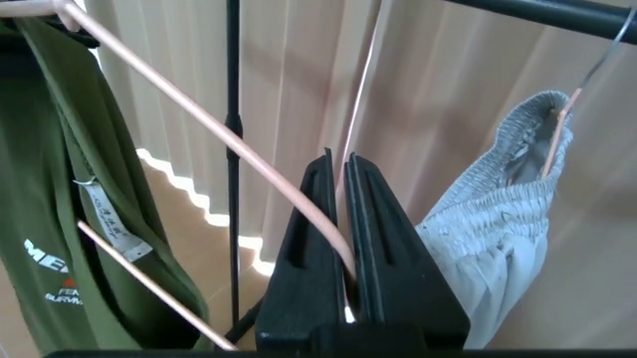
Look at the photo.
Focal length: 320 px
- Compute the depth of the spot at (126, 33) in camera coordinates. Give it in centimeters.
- 102.3 centimeters, roughly.
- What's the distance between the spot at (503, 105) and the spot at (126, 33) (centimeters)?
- It comes to 109.8 centimeters.
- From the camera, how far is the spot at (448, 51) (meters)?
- It's roughly 0.568 meters from the lens.
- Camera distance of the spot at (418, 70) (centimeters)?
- I'd estimate 60.4 centimeters.
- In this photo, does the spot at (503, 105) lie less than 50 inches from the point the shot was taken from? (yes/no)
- yes
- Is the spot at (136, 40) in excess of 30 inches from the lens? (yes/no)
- yes
